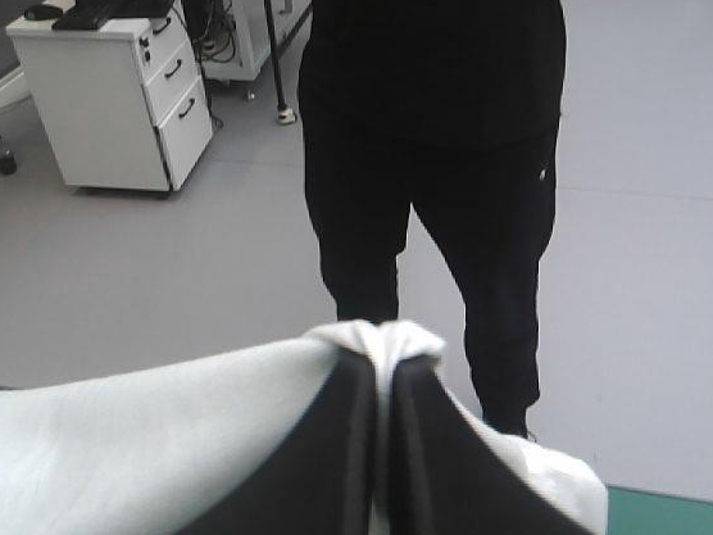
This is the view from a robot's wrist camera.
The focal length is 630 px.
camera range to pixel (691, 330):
1.61 meters
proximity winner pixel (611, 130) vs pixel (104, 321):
Pixel (104, 321)
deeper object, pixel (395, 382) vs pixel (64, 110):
Pixel (64, 110)
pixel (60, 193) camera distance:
2.26 meters
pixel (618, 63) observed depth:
2.73 meters
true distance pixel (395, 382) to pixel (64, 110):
2.24 meters
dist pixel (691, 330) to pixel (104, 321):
1.55 meters
